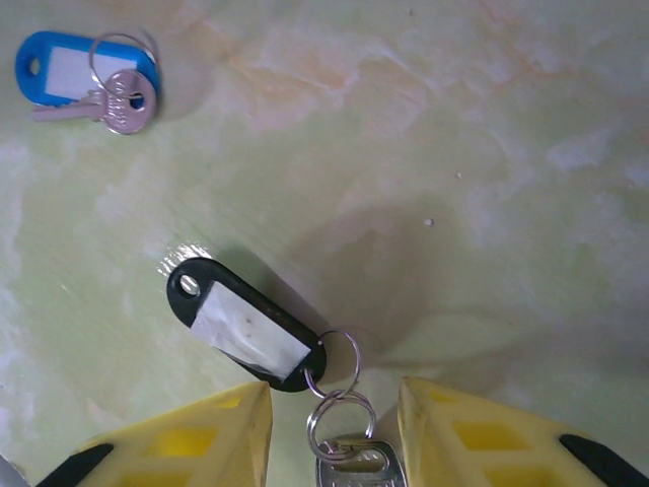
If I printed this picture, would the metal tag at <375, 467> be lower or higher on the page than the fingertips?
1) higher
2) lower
2
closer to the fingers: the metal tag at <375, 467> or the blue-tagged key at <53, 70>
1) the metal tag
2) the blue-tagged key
1
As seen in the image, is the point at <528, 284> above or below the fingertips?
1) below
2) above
2
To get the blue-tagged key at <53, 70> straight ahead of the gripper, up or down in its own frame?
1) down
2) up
2
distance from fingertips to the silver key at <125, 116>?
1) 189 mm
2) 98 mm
2
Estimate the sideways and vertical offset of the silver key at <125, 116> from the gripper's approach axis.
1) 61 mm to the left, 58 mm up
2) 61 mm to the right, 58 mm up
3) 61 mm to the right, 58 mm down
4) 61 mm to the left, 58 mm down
1
